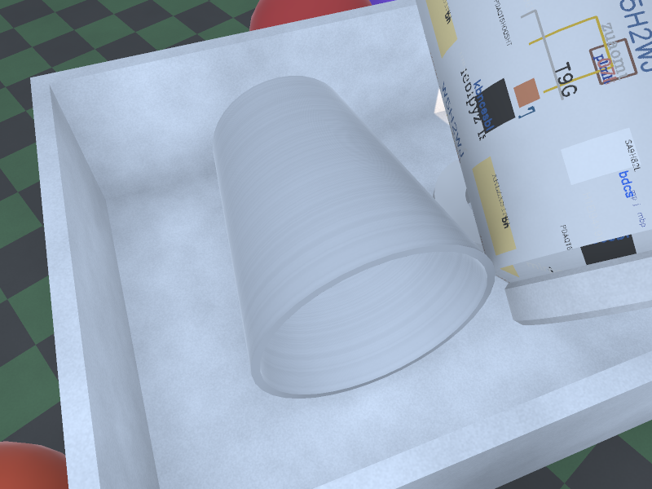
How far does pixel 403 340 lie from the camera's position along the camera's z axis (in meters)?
0.225

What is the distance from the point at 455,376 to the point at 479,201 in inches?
3.15

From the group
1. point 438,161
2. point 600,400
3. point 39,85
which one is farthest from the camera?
point 438,161

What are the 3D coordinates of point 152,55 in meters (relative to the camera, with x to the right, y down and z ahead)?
(-0.075, -0.082, 0.237)

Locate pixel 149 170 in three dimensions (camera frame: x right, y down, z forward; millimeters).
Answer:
(-90, -38, 279)

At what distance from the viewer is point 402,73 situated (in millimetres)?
292

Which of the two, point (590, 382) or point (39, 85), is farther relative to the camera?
point (39, 85)

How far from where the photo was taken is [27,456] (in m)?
0.157

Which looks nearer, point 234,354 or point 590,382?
point 590,382

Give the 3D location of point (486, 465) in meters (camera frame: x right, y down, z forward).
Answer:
(0.045, 0.062, 0.155)

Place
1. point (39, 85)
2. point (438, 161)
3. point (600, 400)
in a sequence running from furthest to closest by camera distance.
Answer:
point (438, 161)
point (39, 85)
point (600, 400)

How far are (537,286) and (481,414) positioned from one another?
0.238 feet

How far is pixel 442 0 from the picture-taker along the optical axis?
18.2cm

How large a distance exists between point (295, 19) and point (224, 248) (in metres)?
0.122

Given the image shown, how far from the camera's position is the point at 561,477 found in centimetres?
20.4

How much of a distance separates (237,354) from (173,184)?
10.7cm

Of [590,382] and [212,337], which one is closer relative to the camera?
[590,382]

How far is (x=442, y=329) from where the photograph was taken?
21.7cm

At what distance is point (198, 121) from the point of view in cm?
26.7

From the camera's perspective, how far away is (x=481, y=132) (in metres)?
0.175

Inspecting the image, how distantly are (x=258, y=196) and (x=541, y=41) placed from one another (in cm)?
9.8

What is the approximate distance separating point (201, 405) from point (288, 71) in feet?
0.517

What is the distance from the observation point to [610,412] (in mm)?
164
